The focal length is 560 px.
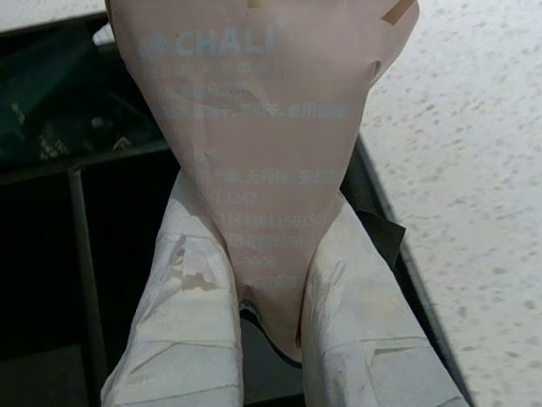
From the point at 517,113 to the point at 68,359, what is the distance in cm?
21.3

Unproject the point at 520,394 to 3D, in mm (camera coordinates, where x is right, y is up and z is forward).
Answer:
(82, -63, 191)

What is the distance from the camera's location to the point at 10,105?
0.146 meters

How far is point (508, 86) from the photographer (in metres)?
0.265

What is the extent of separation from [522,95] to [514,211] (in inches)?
2.50

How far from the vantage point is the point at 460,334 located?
0.205 meters

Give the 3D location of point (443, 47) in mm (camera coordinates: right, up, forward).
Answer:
(81, 74, 278)

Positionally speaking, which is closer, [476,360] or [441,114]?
[476,360]

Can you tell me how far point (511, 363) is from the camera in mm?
197

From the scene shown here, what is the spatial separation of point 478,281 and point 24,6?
0.271 m

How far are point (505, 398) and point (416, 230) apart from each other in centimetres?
6.8

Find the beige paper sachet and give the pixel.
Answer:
(262, 80)

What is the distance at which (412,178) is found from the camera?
0.784ft

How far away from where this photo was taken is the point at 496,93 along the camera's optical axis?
10.34 inches

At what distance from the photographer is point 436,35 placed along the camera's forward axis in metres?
0.284

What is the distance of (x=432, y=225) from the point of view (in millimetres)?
227
